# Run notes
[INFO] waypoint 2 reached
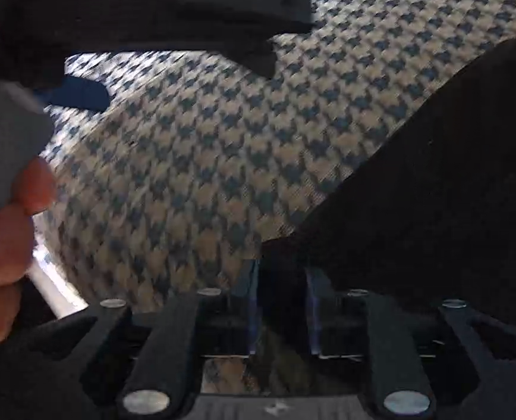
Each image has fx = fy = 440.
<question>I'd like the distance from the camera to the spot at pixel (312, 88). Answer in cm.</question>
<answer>27.9</answer>
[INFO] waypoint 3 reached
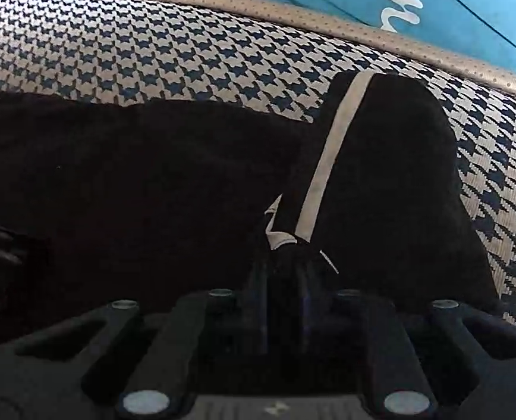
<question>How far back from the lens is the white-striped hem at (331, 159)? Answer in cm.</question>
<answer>17.8</answer>
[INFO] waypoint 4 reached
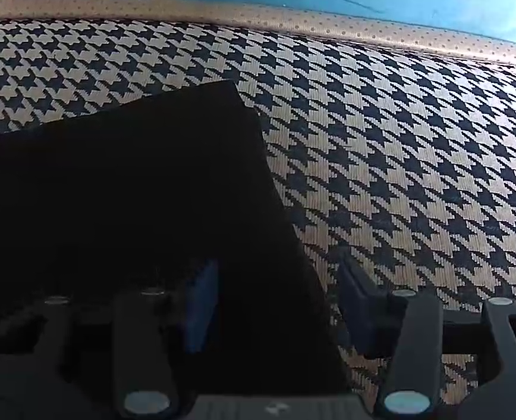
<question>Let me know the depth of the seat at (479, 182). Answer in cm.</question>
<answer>26.2</answer>
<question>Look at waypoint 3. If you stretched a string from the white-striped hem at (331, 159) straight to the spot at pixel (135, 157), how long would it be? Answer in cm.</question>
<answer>10.2</answer>
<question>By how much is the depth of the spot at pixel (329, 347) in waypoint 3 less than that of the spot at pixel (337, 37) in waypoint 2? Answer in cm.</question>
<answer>23.4</answer>
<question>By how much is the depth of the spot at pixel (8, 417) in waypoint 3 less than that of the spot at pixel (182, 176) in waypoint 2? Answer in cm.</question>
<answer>21.0</answer>
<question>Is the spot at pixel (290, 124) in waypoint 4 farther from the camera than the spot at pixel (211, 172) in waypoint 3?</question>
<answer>Yep.</answer>
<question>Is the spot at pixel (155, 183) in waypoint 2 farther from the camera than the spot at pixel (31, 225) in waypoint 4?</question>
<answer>Yep.</answer>
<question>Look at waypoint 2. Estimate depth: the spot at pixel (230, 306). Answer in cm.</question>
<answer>9.8</answer>
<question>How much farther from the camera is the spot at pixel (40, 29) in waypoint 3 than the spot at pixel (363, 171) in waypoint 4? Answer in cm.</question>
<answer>13.4</answer>
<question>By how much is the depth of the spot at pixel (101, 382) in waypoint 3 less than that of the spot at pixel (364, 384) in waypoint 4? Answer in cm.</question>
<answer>10.5</answer>
